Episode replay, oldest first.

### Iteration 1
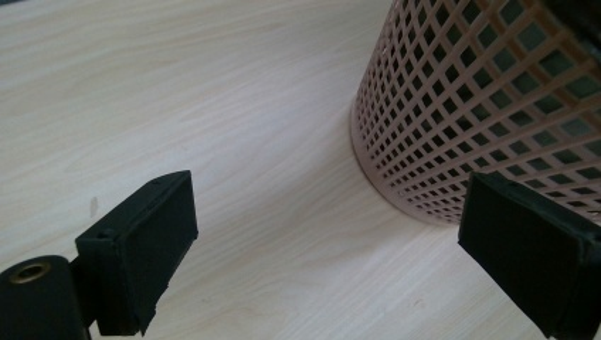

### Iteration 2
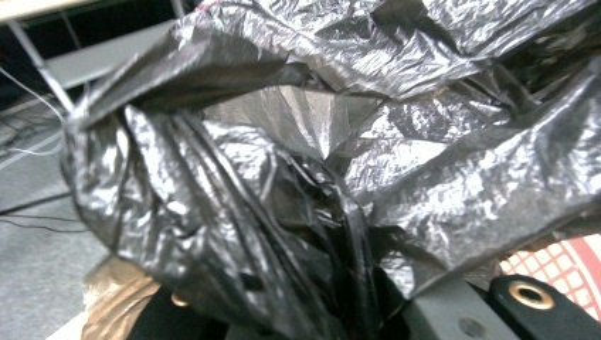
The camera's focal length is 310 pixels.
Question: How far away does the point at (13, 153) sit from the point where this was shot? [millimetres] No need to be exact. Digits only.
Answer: 1624

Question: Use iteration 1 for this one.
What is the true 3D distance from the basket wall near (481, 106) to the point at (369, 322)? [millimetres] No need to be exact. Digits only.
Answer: 192

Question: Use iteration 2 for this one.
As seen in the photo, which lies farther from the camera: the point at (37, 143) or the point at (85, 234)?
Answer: point at (37, 143)

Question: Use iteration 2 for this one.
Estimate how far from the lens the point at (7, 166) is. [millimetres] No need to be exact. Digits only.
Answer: 1558

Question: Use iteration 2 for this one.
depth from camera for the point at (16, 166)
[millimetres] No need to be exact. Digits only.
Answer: 1556

